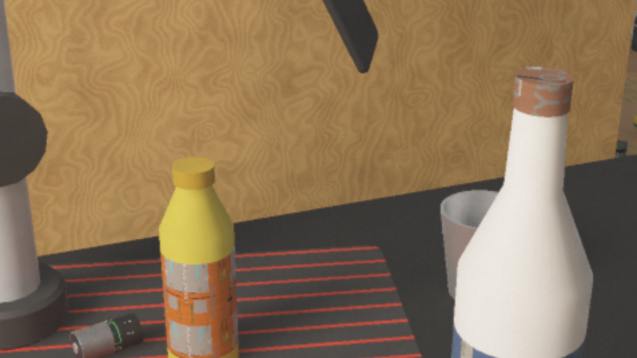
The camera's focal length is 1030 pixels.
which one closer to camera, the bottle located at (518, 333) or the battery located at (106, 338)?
the bottle
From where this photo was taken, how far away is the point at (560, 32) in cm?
about 136.4 centimeters
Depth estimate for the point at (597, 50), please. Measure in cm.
about 139.8 centimeters
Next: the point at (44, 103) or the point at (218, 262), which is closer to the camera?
the point at (218, 262)
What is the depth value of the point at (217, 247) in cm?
about 75.9 centimeters
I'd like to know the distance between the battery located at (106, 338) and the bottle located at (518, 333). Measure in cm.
about 38.2 centimeters
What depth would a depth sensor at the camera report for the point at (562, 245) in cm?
about 54.3 centimeters
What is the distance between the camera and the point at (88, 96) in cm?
about 116.6 centimeters
